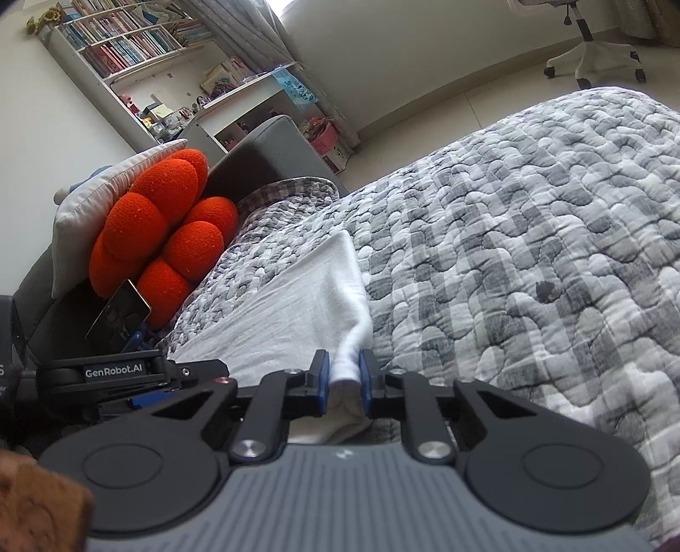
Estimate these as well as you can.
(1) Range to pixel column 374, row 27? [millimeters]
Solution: 1397 millimeters
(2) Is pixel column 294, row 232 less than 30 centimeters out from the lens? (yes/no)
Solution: no
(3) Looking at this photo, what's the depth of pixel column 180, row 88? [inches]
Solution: 55.7 inches
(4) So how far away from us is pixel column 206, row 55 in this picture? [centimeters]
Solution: 153.0 centimeters
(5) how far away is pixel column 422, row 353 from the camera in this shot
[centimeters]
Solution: 14.9 centimeters
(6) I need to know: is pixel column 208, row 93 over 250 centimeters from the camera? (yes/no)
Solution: no
